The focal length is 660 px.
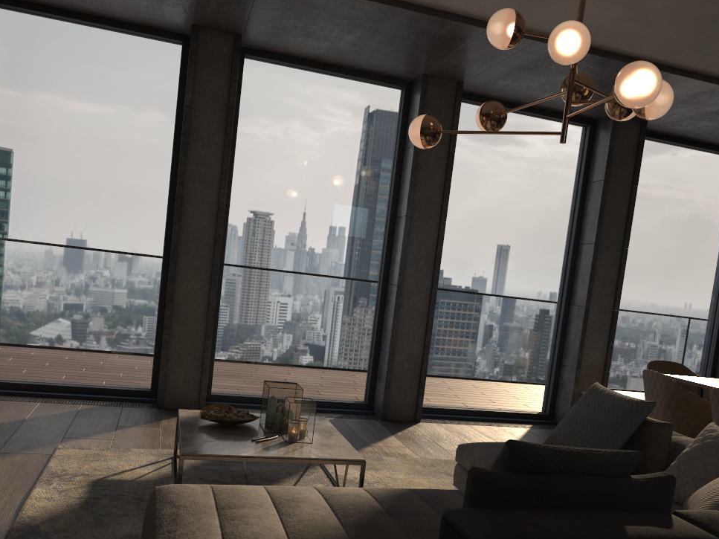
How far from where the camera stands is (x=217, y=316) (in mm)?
5563

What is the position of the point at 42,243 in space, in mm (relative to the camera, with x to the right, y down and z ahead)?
(-2510, -203, 5213)

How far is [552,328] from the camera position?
6.51 metres

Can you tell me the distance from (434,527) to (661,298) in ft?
17.8

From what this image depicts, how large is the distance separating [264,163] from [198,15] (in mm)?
1238

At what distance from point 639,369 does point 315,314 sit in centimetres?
351

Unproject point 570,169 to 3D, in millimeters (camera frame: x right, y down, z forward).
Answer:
(2051, -967, 6511)

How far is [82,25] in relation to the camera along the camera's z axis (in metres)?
5.27

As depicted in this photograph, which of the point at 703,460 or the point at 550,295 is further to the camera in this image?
the point at 550,295

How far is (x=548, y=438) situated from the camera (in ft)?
12.5

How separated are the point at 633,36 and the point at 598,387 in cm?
241

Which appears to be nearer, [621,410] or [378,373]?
[621,410]

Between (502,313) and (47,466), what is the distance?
4.25 metres

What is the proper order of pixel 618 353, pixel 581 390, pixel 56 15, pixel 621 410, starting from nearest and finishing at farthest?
pixel 621 410
pixel 56 15
pixel 581 390
pixel 618 353

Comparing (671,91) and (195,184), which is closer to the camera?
(671,91)

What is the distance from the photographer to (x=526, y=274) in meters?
6.41

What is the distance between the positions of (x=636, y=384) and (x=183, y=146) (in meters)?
5.04

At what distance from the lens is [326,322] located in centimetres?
587

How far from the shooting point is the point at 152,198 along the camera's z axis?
5.44m

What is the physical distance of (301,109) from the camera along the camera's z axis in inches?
227

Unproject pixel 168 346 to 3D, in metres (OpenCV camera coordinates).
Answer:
(-1.53, 0.61, 5.21)

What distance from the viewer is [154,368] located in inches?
214

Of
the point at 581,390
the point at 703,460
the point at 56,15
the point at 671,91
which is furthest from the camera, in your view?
the point at 581,390
